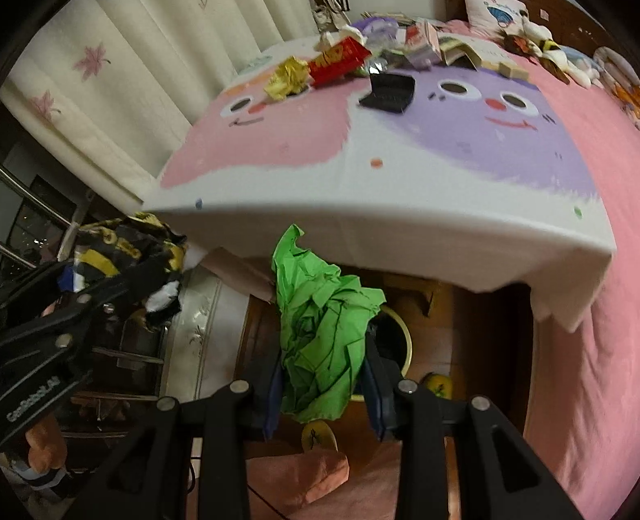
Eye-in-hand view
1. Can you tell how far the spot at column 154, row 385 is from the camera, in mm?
543 millimetres.
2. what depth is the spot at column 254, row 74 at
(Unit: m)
0.448 metres.
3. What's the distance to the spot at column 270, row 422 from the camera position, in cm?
7.0 centimetres.
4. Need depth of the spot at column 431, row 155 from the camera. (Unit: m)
0.222 metres.
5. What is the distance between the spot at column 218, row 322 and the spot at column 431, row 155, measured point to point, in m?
0.696 metres.
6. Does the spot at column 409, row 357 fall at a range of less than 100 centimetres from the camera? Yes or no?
Yes.
